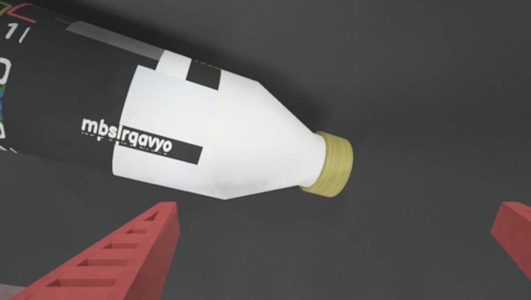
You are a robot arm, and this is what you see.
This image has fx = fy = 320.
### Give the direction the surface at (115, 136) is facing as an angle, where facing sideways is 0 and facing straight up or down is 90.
Around 76°.

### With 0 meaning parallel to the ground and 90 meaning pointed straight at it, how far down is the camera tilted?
Around 52°.

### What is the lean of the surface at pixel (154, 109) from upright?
Around 50°.

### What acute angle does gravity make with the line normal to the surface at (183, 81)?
Around 66°.

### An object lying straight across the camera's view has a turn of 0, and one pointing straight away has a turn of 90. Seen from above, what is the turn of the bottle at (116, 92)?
Around 22°.

